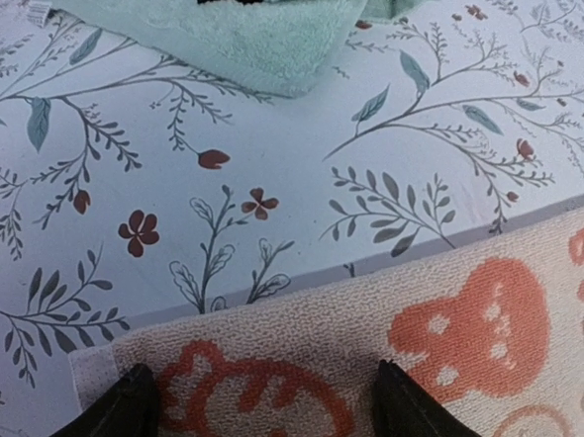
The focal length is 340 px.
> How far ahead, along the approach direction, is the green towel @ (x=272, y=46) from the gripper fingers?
3.7 inches.
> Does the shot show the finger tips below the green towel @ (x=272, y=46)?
Yes.
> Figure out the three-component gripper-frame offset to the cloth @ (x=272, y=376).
Right 0.1 inches, up 0.1 inches, forward 0.1 inches.
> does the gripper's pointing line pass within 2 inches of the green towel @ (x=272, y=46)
No.
